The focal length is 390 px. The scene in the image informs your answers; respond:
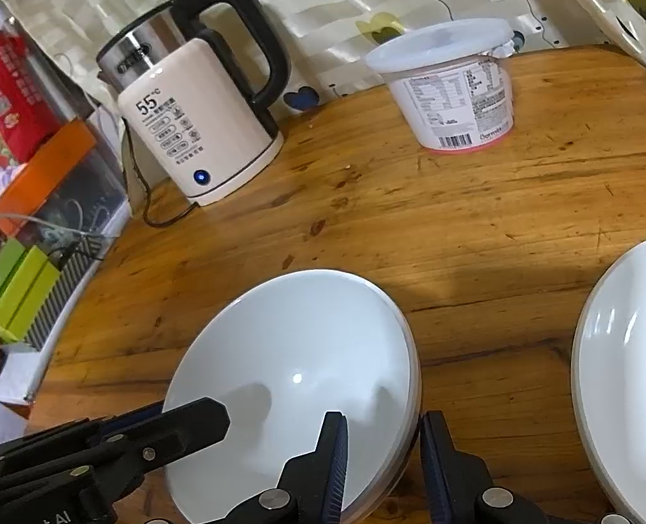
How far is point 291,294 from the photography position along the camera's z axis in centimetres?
17.2

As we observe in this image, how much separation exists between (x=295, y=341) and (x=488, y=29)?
256 mm

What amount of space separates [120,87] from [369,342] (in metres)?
0.416

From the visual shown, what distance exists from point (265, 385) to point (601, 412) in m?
0.142

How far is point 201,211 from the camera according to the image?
45.6 centimetres

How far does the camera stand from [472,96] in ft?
0.819

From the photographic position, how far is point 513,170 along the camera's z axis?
0.816 ft

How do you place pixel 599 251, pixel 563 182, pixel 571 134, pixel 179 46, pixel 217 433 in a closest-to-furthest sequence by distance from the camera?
pixel 217 433 < pixel 599 251 < pixel 563 182 < pixel 571 134 < pixel 179 46

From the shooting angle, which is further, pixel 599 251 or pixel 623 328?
pixel 599 251

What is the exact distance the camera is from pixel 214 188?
44.3 cm

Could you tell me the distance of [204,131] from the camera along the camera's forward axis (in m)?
0.402

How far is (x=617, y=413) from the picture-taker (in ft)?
0.269

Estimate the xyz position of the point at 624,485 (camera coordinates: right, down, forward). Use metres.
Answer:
(0.072, 0.052, 0.062)

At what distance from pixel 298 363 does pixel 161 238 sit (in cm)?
36.2

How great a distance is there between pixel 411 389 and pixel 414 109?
0.762 feet

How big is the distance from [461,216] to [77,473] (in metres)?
0.241

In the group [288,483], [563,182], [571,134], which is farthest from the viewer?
[571,134]

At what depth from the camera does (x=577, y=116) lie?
26.3 cm

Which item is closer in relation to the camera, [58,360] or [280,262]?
[280,262]

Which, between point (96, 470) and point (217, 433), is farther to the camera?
point (217, 433)

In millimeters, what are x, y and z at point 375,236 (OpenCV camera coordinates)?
(36, -18, 266)

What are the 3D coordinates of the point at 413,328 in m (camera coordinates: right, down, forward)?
(0.047, 0.034, 0.199)

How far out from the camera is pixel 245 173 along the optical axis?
1.450 ft
